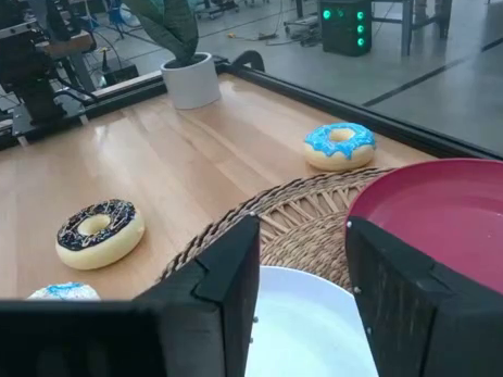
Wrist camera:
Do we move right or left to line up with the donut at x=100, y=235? Left
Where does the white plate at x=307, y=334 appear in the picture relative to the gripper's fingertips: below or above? Below
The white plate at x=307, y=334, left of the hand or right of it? Right
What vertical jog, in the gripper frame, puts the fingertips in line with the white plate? Down: 11.1 centimeters
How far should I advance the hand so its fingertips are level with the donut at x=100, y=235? About 19.3 centimeters
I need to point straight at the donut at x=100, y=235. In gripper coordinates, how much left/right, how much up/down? Left: 17.1 centimeters, then down: 10.8 centimeters
